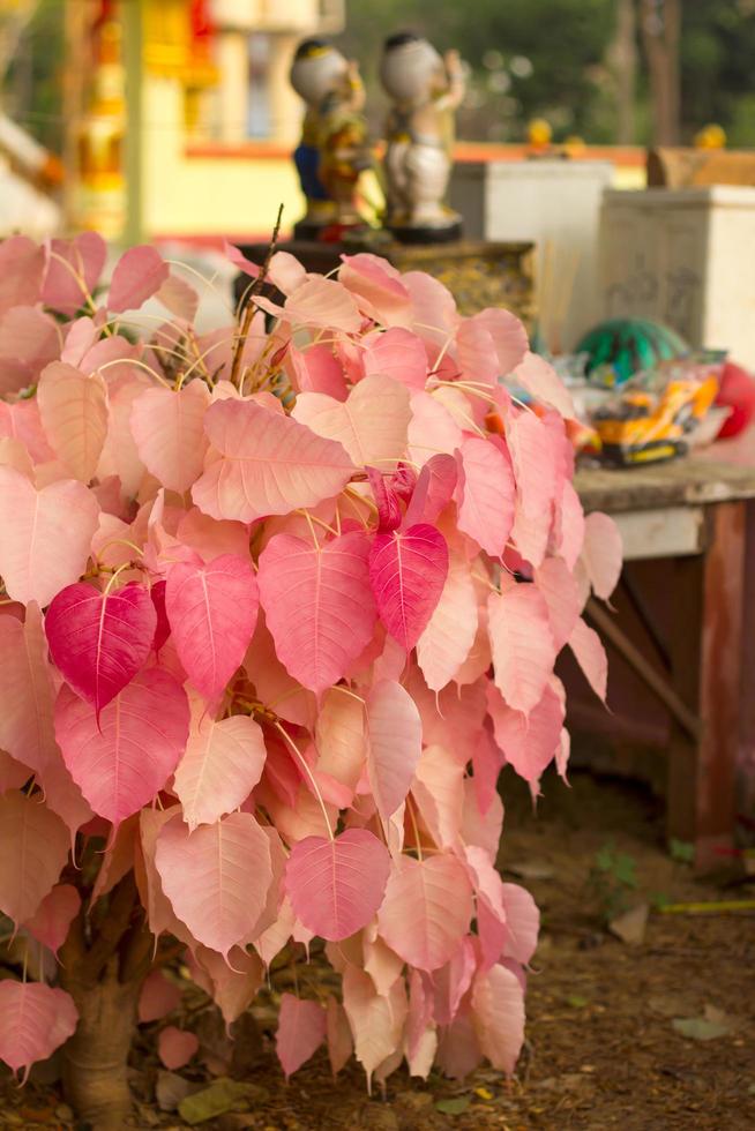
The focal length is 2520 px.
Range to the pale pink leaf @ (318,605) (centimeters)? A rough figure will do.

193 centimeters.

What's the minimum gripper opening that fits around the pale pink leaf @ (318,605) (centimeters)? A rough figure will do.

8 centimeters.

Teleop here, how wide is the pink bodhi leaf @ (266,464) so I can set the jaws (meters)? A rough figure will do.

0.08 meters.

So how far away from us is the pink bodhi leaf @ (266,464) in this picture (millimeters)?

1940 millimeters.

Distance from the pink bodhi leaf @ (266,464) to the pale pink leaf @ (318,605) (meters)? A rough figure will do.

0.12 meters.

